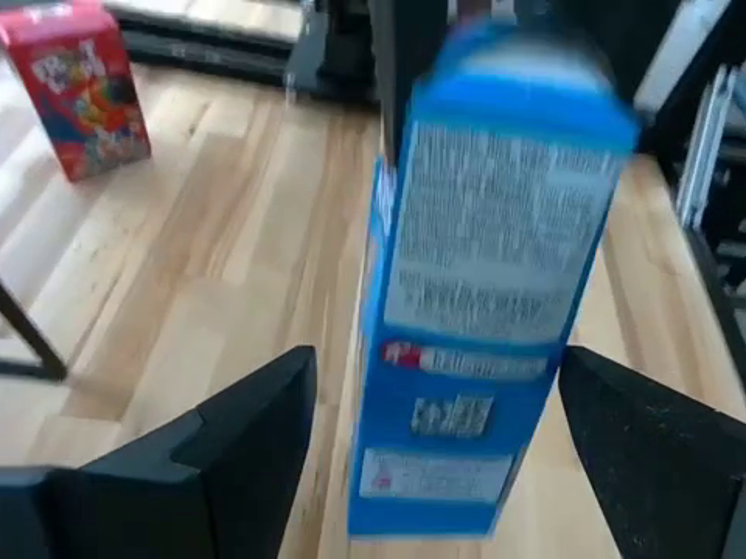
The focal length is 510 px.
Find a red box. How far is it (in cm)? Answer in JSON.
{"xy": [62, 41], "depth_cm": 34.3}
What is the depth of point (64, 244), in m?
0.382
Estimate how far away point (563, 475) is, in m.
0.337
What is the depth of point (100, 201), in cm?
41.3
